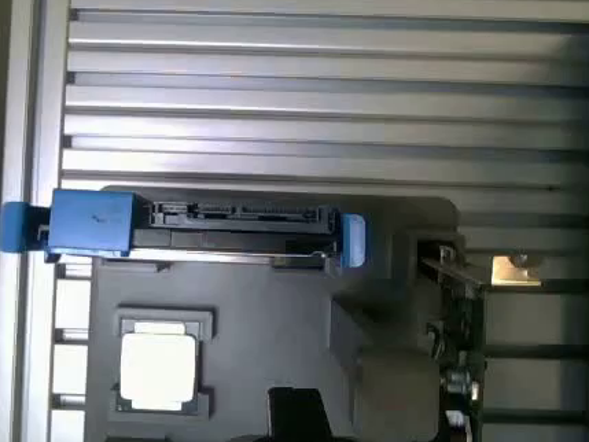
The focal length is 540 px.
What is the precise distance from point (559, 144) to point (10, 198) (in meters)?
0.343

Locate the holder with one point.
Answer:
(267, 315)

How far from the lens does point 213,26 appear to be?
0.331 m

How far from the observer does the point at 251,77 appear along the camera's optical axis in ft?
1.097

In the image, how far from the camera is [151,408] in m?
0.309

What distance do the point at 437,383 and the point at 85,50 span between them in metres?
0.278

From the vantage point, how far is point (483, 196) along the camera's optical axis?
0.343 metres

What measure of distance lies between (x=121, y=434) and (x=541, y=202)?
0.957 feet

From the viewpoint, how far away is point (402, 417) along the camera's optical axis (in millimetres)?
189

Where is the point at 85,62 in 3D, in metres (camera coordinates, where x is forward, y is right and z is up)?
(0.326, -0.131, 0.100)

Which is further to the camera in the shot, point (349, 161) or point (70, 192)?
point (349, 161)

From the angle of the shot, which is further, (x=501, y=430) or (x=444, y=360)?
(x=501, y=430)

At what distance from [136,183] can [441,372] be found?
204 mm

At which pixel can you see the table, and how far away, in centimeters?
[335, 13], 33.6 centimeters

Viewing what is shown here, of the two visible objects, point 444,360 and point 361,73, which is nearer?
point 444,360

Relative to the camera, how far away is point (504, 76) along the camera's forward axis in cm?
34.3

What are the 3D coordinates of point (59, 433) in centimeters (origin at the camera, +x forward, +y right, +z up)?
(32.4, -14.4, -13.0)

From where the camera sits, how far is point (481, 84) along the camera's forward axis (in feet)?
1.123

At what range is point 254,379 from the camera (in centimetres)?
32.6
